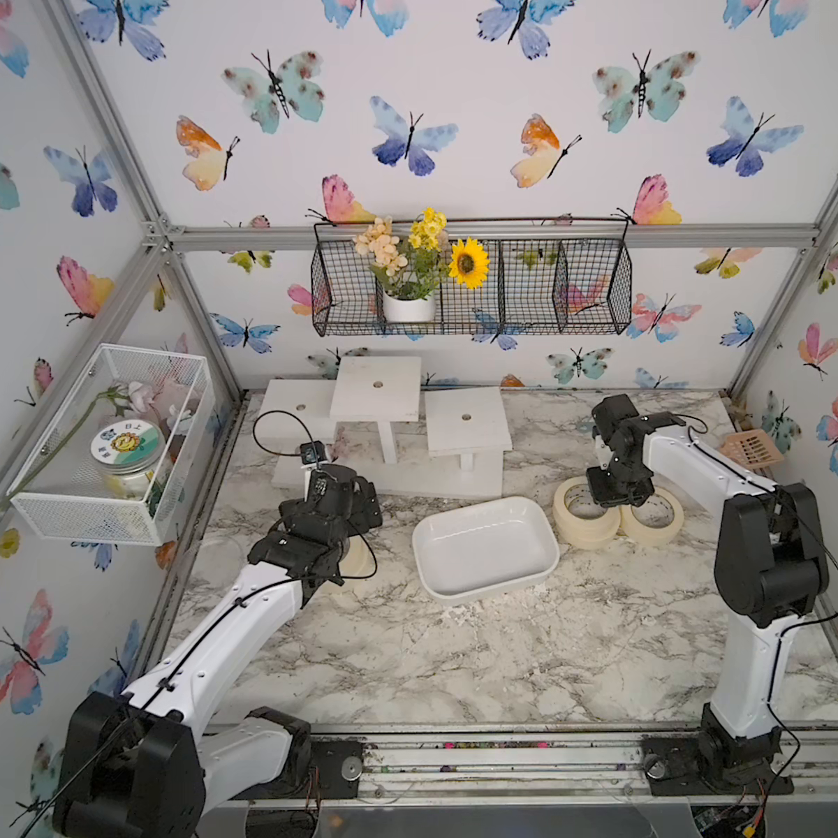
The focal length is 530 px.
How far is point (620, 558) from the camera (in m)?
0.971
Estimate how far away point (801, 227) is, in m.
0.963
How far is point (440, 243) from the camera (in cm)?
79.8
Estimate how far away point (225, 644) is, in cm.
47.9
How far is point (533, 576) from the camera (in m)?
0.884
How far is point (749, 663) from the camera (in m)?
0.591
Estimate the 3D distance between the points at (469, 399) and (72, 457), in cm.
62.1
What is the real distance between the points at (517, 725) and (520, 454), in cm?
52.1
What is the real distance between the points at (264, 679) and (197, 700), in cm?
45.0
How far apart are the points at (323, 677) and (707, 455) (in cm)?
66.1
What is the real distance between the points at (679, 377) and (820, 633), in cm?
60.2
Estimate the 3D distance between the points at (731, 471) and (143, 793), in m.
0.624
